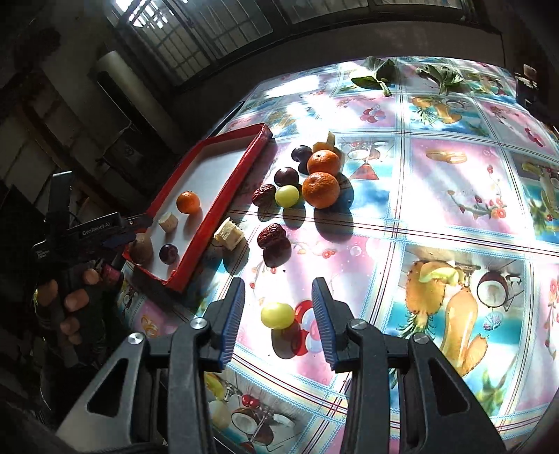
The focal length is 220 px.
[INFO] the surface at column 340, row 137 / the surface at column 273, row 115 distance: 21.4 cm
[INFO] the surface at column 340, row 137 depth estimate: 26.7 cm
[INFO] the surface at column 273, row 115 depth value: 41.7 cm
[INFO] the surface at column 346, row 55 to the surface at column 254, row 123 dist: 103.2 cm
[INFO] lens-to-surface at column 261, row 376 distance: 14.1 cm
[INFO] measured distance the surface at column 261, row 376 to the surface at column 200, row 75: 202.9 cm
